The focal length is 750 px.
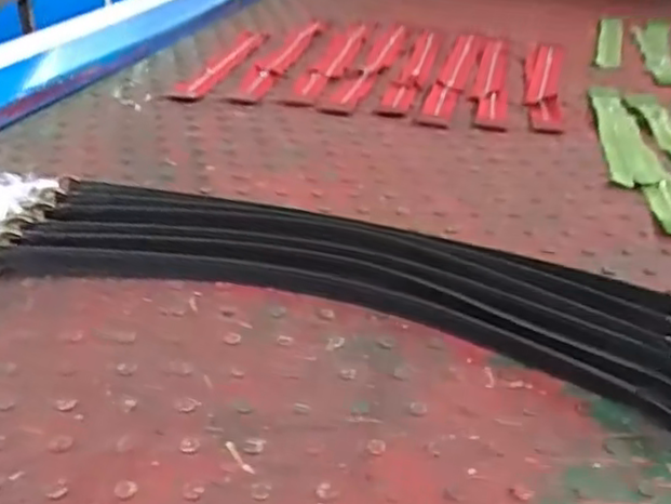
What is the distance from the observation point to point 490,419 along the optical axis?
1.333 feet

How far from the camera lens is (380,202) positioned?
24.59 inches

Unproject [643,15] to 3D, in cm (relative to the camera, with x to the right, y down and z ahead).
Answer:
(52.2, -40.0, 127.5)

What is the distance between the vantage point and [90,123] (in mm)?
748

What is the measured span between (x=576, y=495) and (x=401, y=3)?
1.140 metres

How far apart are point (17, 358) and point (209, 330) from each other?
0.110m

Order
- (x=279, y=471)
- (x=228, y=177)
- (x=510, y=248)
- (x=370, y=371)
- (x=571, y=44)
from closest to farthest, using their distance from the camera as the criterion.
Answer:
1. (x=279, y=471)
2. (x=370, y=371)
3. (x=510, y=248)
4. (x=228, y=177)
5. (x=571, y=44)

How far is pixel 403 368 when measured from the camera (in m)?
0.436

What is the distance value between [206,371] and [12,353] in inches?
4.52

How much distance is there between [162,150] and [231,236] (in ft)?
0.623

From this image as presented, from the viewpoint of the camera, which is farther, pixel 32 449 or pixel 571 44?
pixel 571 44

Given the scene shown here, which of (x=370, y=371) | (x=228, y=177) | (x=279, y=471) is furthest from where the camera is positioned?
(x=228, y=177)

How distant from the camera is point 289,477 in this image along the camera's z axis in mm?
360

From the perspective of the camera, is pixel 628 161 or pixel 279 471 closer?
pixel 279 471

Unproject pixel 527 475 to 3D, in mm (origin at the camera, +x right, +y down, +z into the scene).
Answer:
(95, 111, 372)

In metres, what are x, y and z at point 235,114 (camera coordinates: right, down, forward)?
(-0.106, -0.145, 0.787)

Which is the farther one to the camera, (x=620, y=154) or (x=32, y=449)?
(x=620, y=154)

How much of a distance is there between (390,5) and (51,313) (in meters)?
1.025

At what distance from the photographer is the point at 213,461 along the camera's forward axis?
14.40 inches

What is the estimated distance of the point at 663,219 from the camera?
622 millimetres

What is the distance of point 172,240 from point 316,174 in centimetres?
17.3

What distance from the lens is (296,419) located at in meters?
0.393

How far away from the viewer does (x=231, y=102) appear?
0.817 metres
